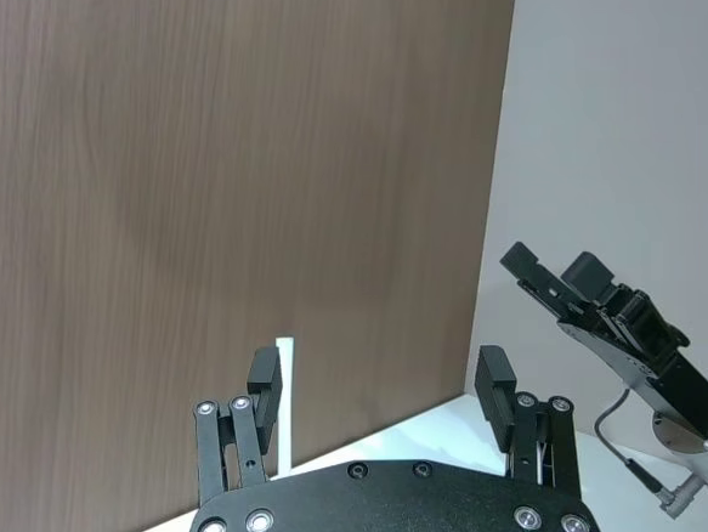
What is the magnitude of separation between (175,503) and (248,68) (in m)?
0.394

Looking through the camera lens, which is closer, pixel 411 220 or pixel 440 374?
pixel 411 220

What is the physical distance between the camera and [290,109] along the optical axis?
1.515 ft

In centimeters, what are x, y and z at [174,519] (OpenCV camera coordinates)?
(-16.0, 22.6, 42.7)

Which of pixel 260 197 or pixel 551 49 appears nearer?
pixel 260 197

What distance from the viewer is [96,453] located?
1.212ft

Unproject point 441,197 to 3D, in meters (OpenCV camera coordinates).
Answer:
(0.129, -0.101, 0.704)

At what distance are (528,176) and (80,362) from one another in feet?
2.298

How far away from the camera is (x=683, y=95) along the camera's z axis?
0.658m

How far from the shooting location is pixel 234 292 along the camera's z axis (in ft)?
1.459

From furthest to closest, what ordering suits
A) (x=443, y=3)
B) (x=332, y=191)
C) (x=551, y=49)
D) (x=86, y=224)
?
(x=551, y=49) → (x=443, y=3) → (x=332, y=191) → (x=86, y=224)

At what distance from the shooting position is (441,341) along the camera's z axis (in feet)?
2.557

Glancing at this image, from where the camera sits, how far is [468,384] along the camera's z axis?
0.889 meters

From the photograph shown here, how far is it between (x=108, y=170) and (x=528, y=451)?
0.328 m

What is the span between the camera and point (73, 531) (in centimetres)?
36.5

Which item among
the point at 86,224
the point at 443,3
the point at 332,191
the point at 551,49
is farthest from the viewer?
the point at 551,49

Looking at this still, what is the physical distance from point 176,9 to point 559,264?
65.9 centimetres

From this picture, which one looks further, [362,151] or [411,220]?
[411,220]

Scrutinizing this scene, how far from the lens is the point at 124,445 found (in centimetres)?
38.6

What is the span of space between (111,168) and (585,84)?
2.285 ft

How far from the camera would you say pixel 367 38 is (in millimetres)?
527

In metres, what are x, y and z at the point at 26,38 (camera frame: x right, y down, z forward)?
(-0.201, -0.140, 0.293)

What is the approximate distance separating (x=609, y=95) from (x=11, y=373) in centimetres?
80.5
